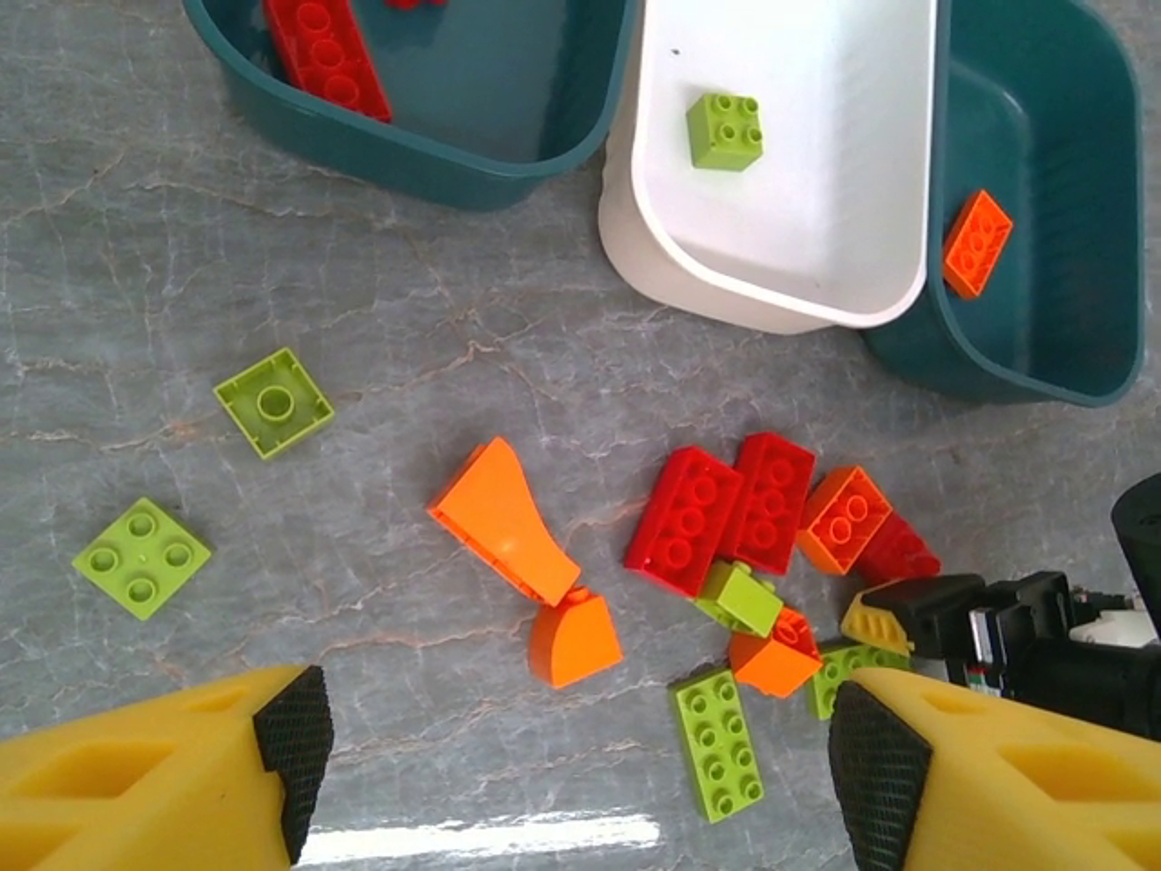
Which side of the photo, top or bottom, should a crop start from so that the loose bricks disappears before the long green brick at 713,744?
top
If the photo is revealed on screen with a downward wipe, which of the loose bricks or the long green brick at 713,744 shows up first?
the loose bricks
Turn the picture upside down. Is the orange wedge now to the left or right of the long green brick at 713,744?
right
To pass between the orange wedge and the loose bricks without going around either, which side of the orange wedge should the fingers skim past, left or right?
right
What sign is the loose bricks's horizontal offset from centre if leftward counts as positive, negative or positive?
negative
